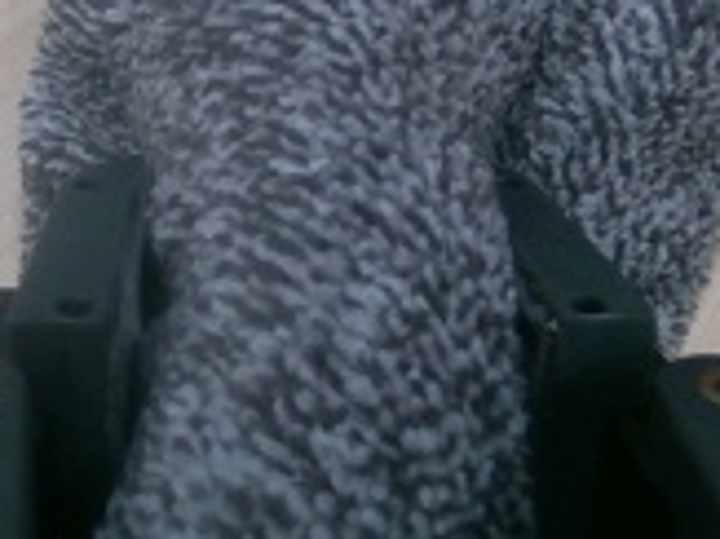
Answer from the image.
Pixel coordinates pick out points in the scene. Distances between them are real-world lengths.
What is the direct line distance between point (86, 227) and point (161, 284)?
About 0.009 metres.
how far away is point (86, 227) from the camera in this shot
About 0.081 metres.
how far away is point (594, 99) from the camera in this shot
About 0.095 metres.
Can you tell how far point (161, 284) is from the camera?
About 0.078 metres.
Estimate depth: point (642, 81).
About 0.095 metres.
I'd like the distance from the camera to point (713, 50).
About 0.096 metres.
